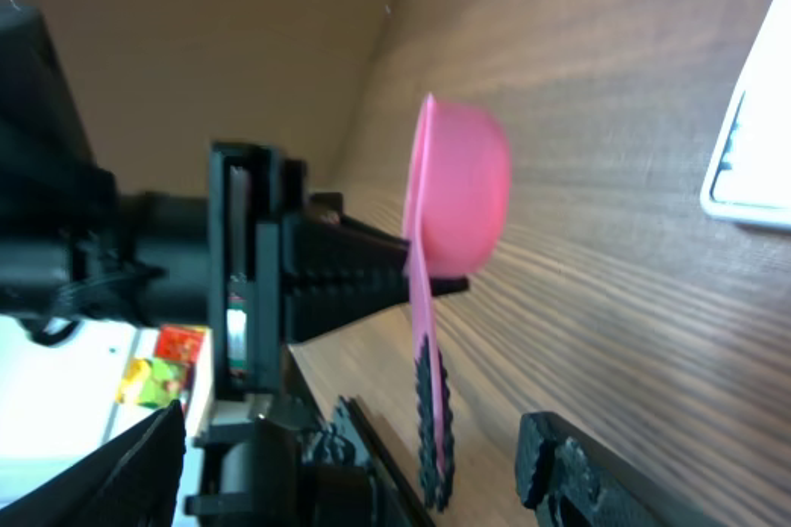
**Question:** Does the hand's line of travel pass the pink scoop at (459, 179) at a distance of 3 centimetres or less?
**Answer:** No

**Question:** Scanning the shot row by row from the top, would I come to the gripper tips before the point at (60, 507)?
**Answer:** Yes.

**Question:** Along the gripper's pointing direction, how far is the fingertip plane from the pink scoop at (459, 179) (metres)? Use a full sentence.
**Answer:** Depth-wise, along the approach, the pink scoop at (459, 179) lies in front of the fingers by 0.094 metres.

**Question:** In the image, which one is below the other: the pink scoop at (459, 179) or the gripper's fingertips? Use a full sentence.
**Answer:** In the image, the gripper's fingertips are below the pink scoop at (459, 179).

